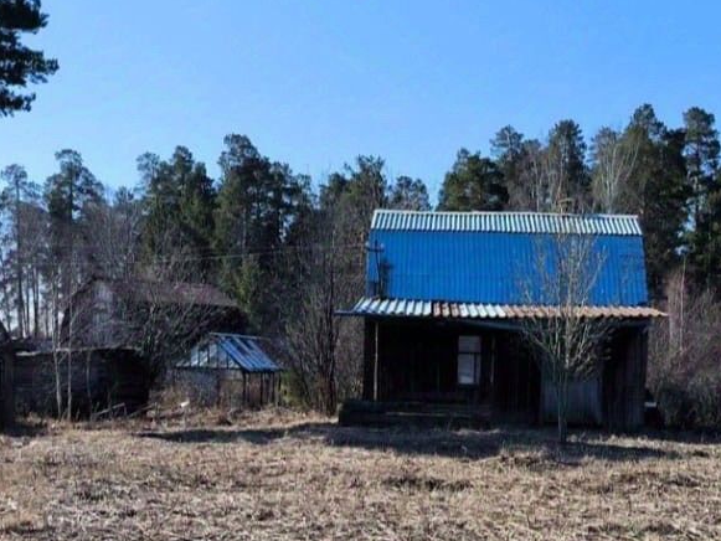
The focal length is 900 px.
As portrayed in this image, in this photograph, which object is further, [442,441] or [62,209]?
[62,209]

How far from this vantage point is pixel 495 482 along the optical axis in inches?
407

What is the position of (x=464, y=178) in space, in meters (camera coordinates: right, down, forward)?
(4.65, -4.09, 39.71)

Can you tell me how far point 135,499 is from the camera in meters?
9.22

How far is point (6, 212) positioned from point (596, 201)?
25.6m

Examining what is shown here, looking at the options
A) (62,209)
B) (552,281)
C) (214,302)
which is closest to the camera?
(552,281)

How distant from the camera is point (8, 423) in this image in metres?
18.6

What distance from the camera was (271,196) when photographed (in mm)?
43820

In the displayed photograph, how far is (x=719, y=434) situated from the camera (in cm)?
1715

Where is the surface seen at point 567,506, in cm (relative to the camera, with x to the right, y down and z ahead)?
(203, 230, 872)

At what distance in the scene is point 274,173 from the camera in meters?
44.0

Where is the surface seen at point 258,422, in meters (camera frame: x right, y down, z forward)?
(-2.20, 3.34, 20.17)

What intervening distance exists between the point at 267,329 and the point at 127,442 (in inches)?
730

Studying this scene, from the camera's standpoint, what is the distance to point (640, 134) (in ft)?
120

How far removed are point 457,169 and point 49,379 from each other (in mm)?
23139

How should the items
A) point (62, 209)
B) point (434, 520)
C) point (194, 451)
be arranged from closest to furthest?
1. point (434, 520)
2. point (194, 451)
3. point (62, 209)

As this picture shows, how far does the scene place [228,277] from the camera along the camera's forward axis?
39399 mm

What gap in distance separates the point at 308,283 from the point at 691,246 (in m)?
18.6

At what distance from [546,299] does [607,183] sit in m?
15.8

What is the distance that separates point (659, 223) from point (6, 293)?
1030 inches

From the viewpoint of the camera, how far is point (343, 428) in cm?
1777

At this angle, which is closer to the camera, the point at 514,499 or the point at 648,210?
the point at 514,499

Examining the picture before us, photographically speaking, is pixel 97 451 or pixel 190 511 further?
pixel 97 451
